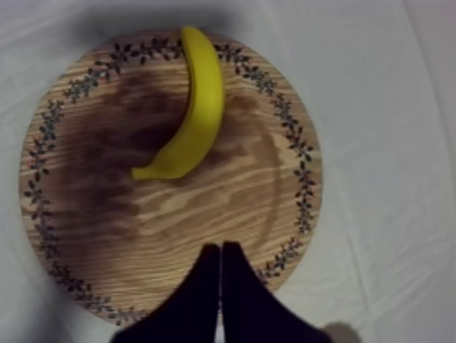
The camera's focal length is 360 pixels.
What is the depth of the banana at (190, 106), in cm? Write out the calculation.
Real size ≈ 12.8 cm
Edges: (165, 178), (212, 45)
Size in pixels = sqrt((212 - 165)^2 + (178 - 45)^2) = 141 px
Depth = focal length * real size / size in pixels = 360 * 12.8 / 141 = 32.7 cm
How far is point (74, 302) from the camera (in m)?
0.32
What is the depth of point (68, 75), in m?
0.29
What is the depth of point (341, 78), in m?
0.38
